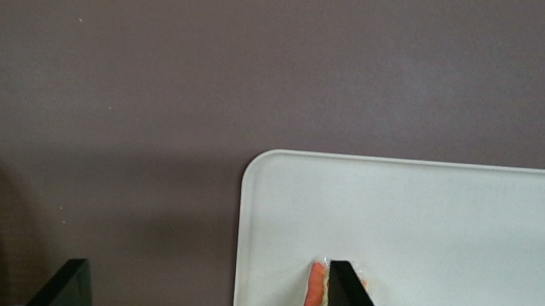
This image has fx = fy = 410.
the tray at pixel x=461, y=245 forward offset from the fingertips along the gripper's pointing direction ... 18.6 centimetres
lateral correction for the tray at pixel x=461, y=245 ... right
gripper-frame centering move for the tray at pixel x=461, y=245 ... right: 21.0 centimetres, then down: 7.8 centimetres
